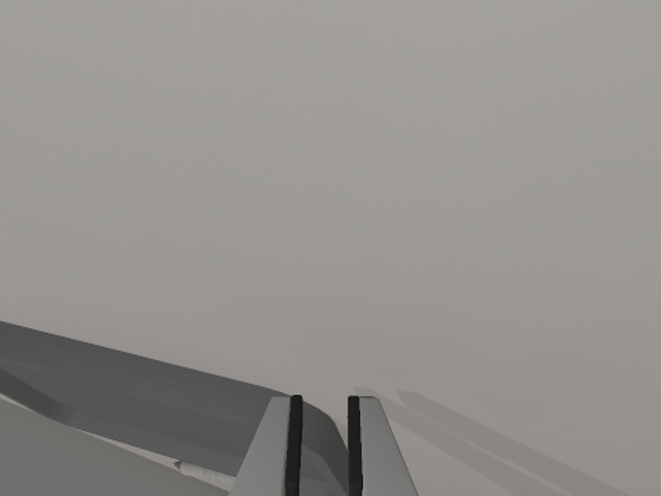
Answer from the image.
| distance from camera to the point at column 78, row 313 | 144 mm |
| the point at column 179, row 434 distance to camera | 246 mm |
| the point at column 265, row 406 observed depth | 149 mm |
